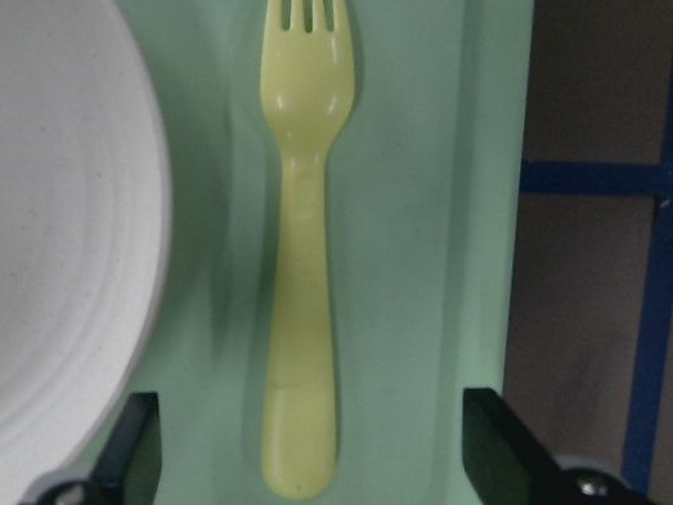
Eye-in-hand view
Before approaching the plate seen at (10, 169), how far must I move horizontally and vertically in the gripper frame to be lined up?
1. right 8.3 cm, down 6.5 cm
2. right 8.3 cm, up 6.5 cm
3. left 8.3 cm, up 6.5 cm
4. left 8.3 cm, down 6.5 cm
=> 3
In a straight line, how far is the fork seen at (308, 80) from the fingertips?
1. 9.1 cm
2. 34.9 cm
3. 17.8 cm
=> 1
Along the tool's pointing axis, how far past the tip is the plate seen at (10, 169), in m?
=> 0.012 m
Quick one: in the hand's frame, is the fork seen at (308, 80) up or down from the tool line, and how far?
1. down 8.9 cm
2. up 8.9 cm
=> 2
